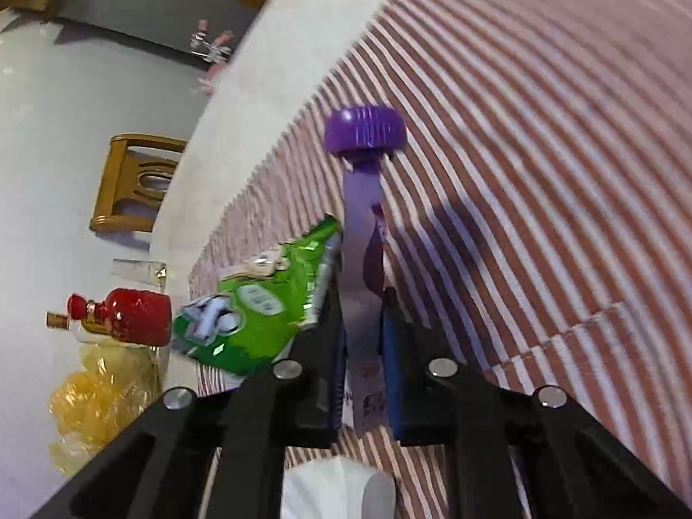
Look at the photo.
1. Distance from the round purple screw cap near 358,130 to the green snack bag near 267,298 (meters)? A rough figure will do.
around 0.12 m
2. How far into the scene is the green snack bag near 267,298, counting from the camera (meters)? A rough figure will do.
around 0.19 m
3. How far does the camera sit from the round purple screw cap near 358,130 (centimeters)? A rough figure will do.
around 12 cm
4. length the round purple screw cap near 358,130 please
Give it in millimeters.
around 29 mm
